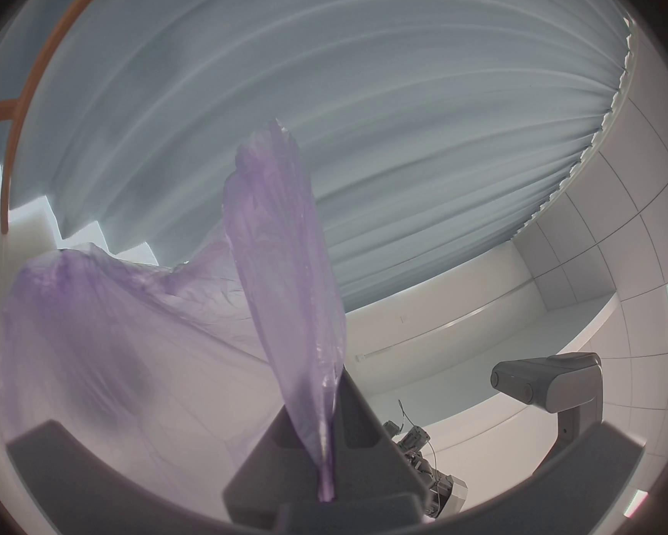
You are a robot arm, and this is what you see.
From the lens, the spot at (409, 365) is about 203.1 centimetres away.
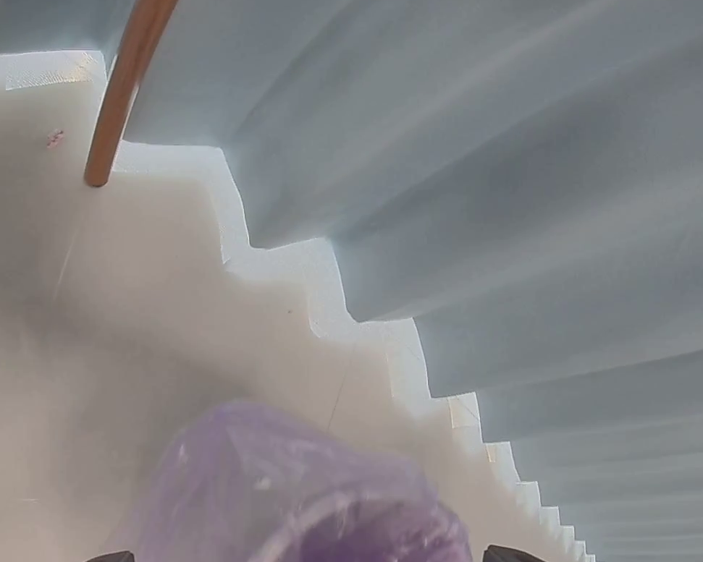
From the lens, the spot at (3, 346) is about 24.2 centimetres away.
